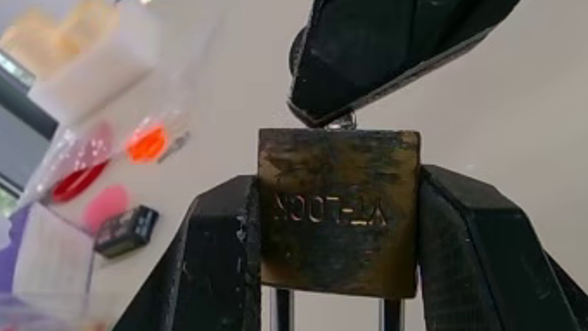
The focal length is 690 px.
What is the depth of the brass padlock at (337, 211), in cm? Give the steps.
Physical span ≈ 2.3 cm
Edge pixels: (335, 292), (339, 131)
Span in pixels = √((339 − 335)² + (292 − 131)²) = 161 px
Distance from the camera = focal length × physical span / span in pixels = 690 × 2.3 / 161 = 9.9 cm
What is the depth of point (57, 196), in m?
0.625
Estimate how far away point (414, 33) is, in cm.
9.8
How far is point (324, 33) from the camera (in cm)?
10.2
